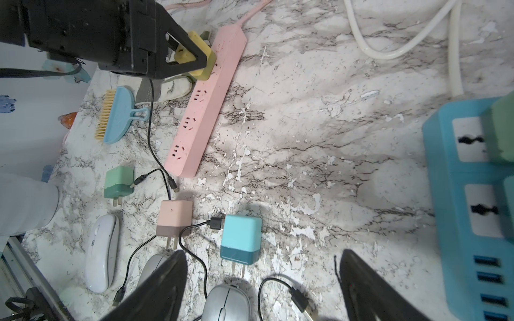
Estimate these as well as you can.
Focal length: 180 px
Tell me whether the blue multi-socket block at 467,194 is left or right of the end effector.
right
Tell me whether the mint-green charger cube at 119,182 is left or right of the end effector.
left
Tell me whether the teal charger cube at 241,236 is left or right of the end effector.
left
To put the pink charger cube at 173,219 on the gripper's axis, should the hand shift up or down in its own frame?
down
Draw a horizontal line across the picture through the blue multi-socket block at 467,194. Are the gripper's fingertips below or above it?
below
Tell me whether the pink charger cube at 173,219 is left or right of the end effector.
left
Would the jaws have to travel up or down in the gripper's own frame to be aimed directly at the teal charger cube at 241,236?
down
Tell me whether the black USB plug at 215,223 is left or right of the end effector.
left
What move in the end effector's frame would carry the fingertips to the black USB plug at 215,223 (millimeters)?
56 left / 83 down / 108 forward
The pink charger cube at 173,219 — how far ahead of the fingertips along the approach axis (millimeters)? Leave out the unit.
115
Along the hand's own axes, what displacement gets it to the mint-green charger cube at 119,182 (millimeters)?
236 left / 79 down / 190 forward
